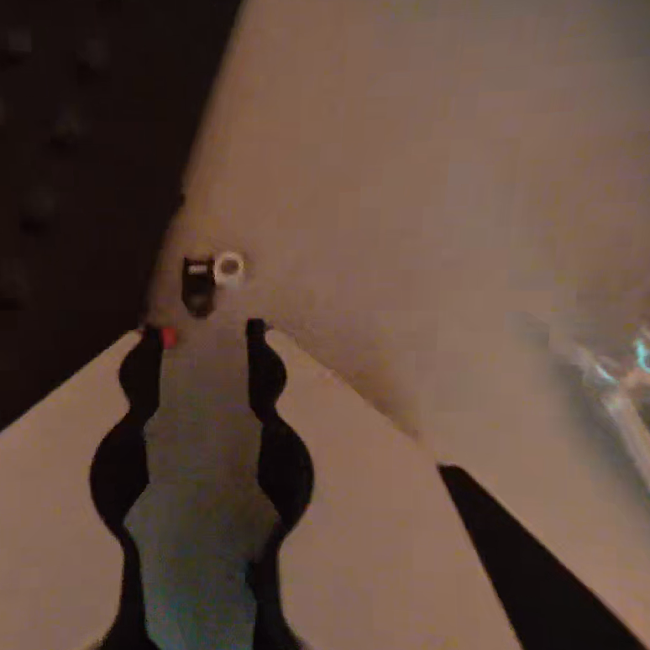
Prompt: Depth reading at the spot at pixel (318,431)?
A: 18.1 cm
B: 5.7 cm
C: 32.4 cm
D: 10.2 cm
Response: D

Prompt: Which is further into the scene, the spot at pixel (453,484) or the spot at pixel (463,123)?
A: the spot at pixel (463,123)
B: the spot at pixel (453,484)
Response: A

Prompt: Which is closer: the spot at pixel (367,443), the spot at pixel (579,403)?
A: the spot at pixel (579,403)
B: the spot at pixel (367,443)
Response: B

